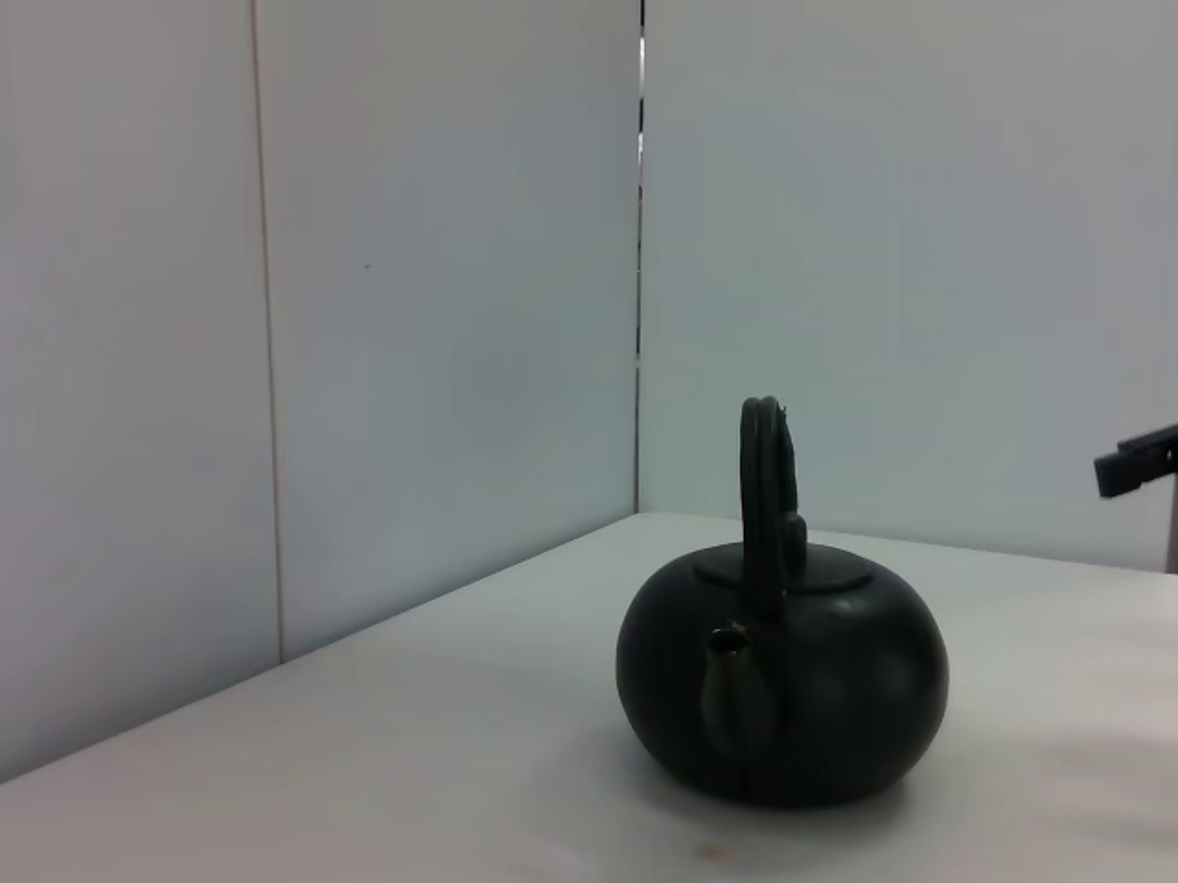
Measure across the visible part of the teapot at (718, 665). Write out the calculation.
Actual span ≈ 11.5 cm
Endpoints: (634, 728), (864, 559)
Span in pixels = √((864 − 634)² + (728 − 559)²) = 285 px
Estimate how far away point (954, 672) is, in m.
0.589
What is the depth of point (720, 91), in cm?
87.4
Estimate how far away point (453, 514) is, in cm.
74.6
